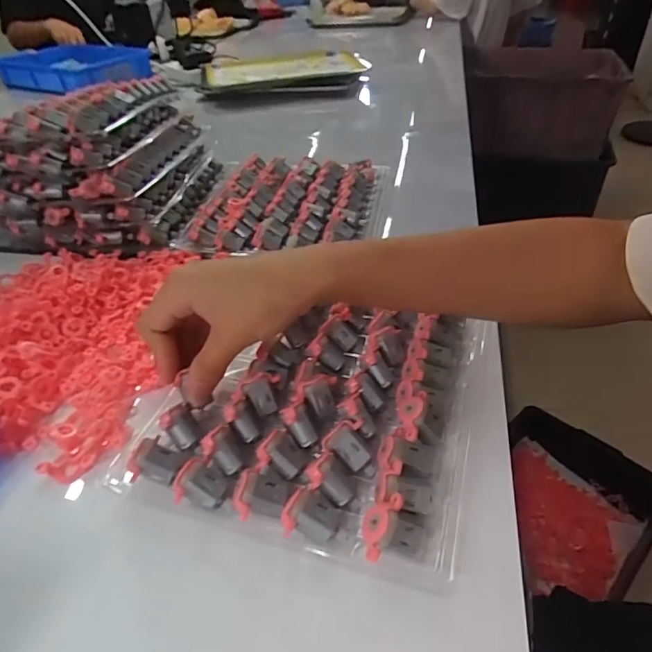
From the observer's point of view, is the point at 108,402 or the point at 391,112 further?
the point at 391,112

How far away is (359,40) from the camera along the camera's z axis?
71.73 inches

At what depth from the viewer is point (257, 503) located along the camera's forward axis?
0.260 metres

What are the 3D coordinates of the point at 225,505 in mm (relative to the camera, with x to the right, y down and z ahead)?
(-58, 103, 275)

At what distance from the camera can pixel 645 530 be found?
3.408 feet

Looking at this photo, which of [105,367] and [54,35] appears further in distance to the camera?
[54,35]

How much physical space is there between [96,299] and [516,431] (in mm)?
1092

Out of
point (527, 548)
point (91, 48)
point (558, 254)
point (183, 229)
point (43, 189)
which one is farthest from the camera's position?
point (91, 48)

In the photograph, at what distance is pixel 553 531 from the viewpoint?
1051mm

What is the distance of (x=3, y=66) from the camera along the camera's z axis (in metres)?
1.202

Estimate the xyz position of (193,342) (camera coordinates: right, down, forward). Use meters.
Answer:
(-0.097, 0.012, 0.351)

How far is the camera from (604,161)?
66.33 inches

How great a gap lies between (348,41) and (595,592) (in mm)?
1899

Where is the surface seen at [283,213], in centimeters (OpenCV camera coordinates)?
(-4.7, -12.4, 52.9)

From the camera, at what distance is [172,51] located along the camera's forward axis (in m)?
1.421

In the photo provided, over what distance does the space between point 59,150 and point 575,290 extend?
50.2cm

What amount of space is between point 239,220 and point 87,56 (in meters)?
1.251

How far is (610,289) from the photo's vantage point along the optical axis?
0.324m

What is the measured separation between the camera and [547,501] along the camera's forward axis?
1109 millimetres

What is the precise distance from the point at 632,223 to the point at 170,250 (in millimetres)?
395

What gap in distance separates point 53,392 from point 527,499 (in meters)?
1.076

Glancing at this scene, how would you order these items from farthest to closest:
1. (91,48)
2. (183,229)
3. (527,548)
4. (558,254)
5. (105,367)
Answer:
(91,48) → (527,548) → (183,229) → (105,367) → (558,254)
